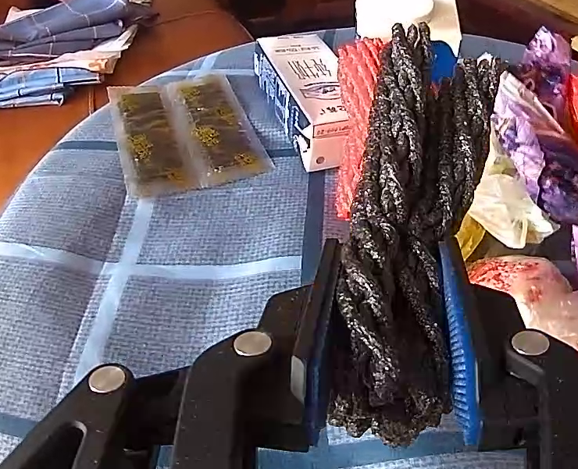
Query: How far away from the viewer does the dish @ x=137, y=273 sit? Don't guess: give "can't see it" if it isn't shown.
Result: can't see it
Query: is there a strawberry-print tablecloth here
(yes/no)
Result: No
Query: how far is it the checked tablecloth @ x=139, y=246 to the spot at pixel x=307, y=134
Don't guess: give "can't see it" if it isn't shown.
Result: approx 12.3 cm
